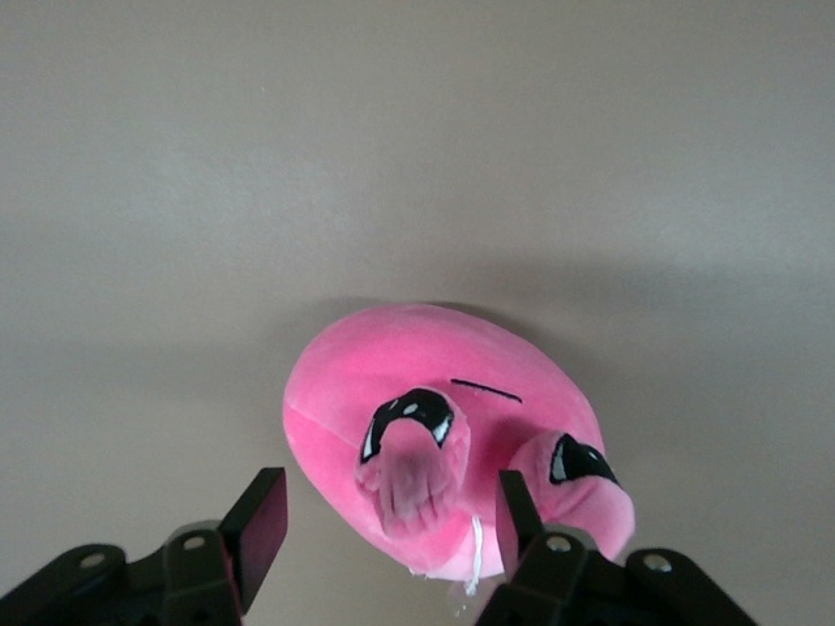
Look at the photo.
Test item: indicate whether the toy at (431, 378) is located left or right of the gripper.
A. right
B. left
A. right

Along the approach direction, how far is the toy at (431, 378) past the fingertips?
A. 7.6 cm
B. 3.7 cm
A. 7.6 cm

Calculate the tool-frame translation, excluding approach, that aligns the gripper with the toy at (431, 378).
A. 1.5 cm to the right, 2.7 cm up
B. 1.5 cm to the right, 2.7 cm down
A. 1.5 cm to the right, 2.7 cm up

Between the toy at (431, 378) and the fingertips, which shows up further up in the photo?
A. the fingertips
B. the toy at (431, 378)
B. the toy at (431, 378)

